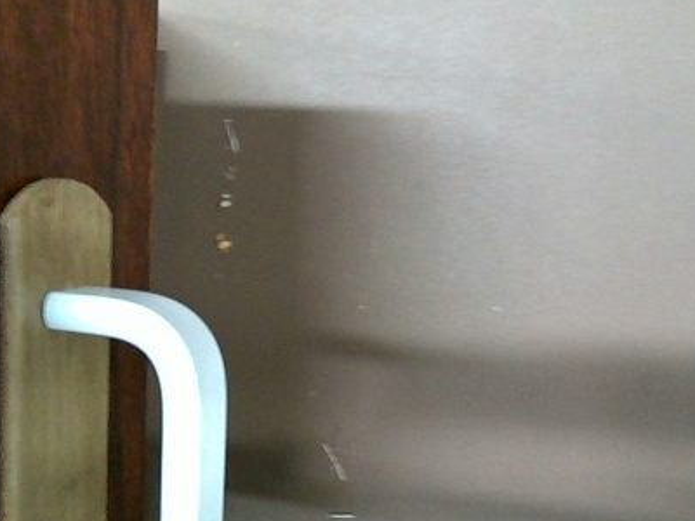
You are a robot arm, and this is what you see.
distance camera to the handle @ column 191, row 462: 13.0 centimeters
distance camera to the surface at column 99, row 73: 16.8 centimeters
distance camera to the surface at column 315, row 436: 28.5 centimeters
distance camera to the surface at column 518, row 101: 25.1 centimeters
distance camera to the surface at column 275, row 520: 29.3 centimeters
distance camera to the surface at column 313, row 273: 28.0 centimeters
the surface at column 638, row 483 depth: 24.7 centimeters
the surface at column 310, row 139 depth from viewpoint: 27.6 centimeters
